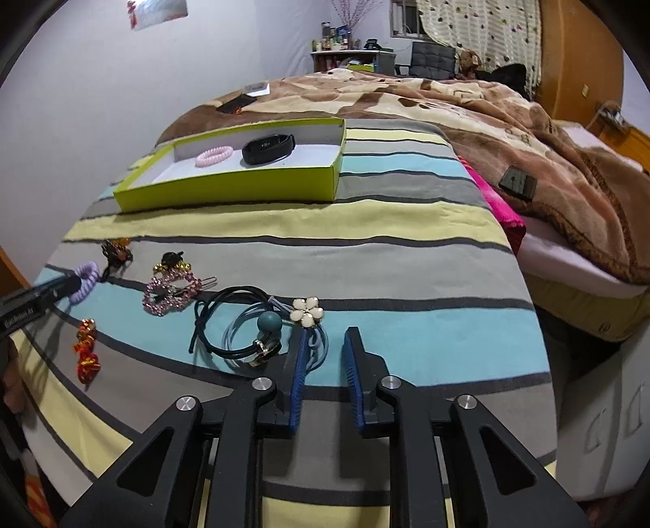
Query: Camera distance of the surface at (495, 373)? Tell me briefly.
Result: The estimated depth of the surface at (495, 373) from the camera is 4.0 in.
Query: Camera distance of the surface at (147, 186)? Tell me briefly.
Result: The estimated depth of the surface at (147, 186) from the camera is 8.2 in.
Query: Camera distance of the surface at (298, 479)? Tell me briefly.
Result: The estimated depth of the surface at (298, 479) from the camera is 3.2 in.
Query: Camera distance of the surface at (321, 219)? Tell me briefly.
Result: The estimated depth of the surface at (321, 219) from the camera is 7.5 in.
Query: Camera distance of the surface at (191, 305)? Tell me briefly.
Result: The estimated depth of the surface at (191, 305) from the camera is 5.8 in.
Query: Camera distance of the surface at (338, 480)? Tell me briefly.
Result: The estimated depth of the surface at (338, 480) from the camera is 3.1 in.
